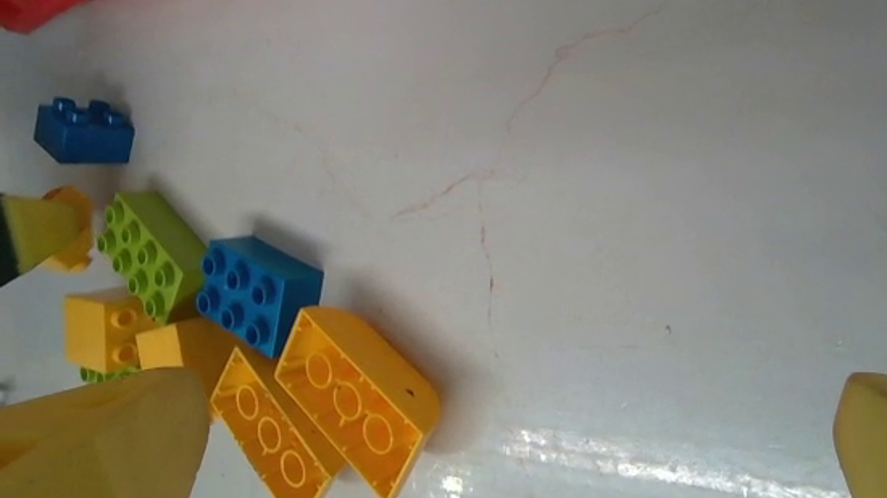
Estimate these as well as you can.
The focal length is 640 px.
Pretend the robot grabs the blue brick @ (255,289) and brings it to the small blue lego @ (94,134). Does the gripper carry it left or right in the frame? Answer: left
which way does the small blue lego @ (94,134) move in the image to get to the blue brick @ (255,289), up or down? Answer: down
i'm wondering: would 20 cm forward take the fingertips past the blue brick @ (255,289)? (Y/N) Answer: Y
